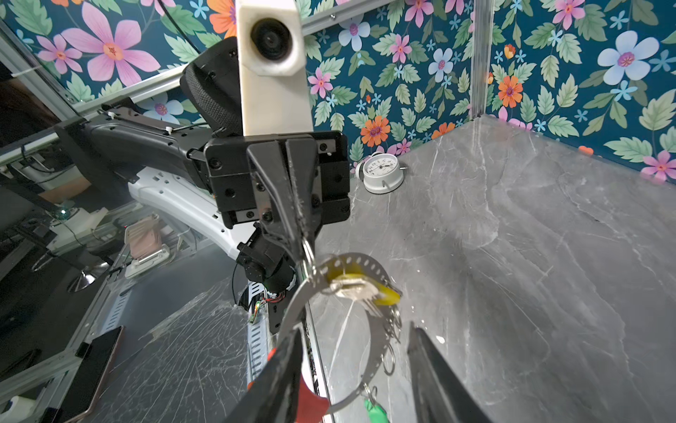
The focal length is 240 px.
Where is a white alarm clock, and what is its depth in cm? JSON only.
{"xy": [379, 171], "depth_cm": 65.4}
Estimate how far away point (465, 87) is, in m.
0.81
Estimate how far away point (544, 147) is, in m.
0.61
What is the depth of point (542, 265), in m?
0.41
